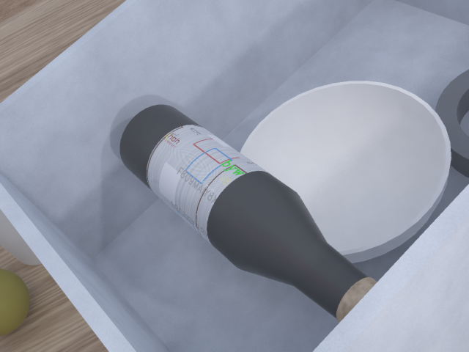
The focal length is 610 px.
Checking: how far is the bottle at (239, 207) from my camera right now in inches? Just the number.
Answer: 14
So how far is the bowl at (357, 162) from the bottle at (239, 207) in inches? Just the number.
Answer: 7
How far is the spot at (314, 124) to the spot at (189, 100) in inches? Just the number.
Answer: 4
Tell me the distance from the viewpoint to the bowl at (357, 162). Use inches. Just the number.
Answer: 19
